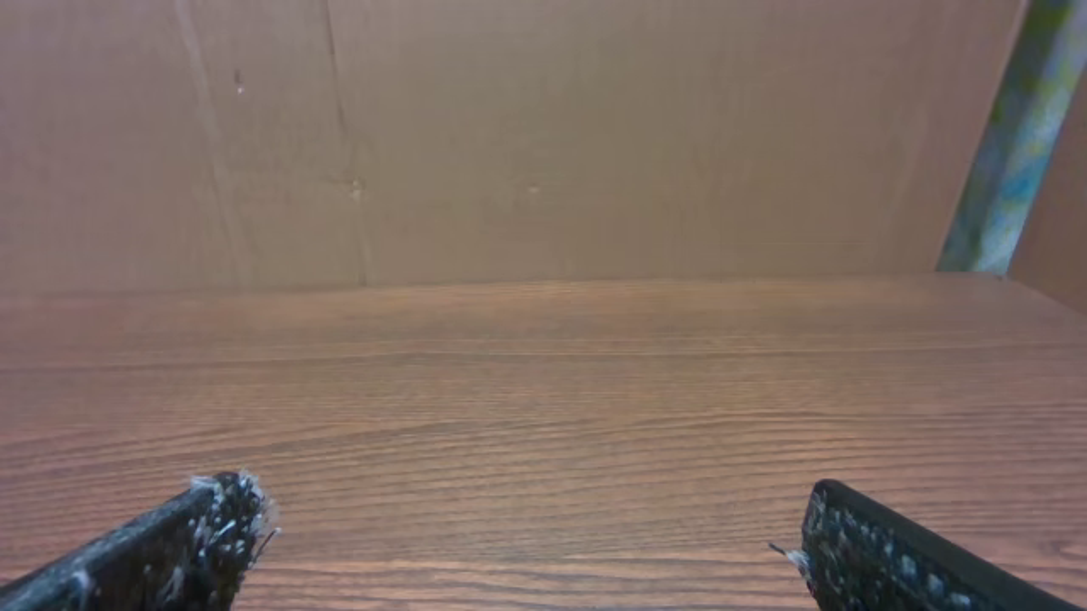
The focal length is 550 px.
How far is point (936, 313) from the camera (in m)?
0.551
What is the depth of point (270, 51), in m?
0.540
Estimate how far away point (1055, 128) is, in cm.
57.9
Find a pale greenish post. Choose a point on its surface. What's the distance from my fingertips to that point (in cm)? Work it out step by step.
Where the fingertips would meet: at (537, 505), depth ≈ 9.5 cm
Pale greenish post: at (1019, 138), depth ≈ 59.0 cm
Forward = object depth − fingertip depth = 59.0 − 9.5 = 49.5 cm
Right of the fingertips ≈ 52.1 cm
Down from the fingertips ≈ -21.3 cm
Total distance = √(forward² + right² + down²) = √(49.5² + 52.1² + (-21.3)²) = 75.0 cm
